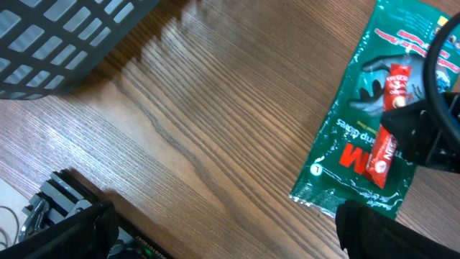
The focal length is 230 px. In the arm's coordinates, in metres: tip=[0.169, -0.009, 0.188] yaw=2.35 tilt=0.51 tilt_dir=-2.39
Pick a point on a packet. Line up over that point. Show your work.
Packet: pixel (406, 21)
Spot straight below the gripper: (227, 164)
Error right in the image ≈ 0.228 m
Error up in the image ≈ 0.185 m
Image right, in the arm's axes = (cos(yaw), sin(yaw)) = (cos(2.35), sin(2.35)) = (-0.703, 0.711)
Image up, in the arm's axes = (-sin(yaw), cos(yaw)) = (-0.711, -0.703)
Move = error right * image right + error up * image up = 0.228 * (-0.703, 0.711) + 0.185 * (-0.711, -0.703) = (-0.292, 0.032) m
Goal = tip + move = (0.169, -0.009) + (-0.292, 0.032) = (-0.123, 0.023) m
Distance to move = sqrt((-0.292)^2 + 0.032^2) = 0.294 m
Already lined up (within 0.02 m)? 0.294 >= 0.02, so no
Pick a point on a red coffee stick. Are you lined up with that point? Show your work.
Red coffee stick: pixel (385, 144)
Spot straight below the gripper: (227, 164)
Error right in the image ≈ 0.186 m
Error up in the image ≈ 0.029 m
Image right, in the arm's axes = (cos(yaw), sin(yaw)) = (cos(2.35), sin(2.35)) = (-0.703, 0.711)
Image up, in the arm's axes = (-sin(yaw), cos(yaw)) = (-0.711, -0.703)
Move = error right * image right + error up * image up = 0.186 * (-0.703, 0.711) + 0.029 * (-0.711, -0.703) = (-0.151, 0.112) m
Goal = tip + move = (0.169, -0.009) + (-0.151, 0.112) = (0.018, 0.103) m
Distance to move = sqrt((-0.151)^2 + 0.112^2) = 0.188 m
Lined up (within 0.02 m)? 0.188 >= 0.02, so no
